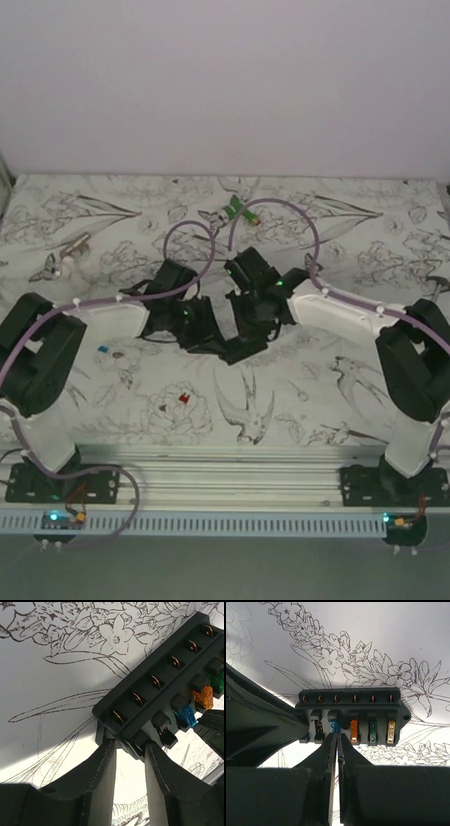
With respect to the fingers, the fuse box located at 170,684 is located on the right.
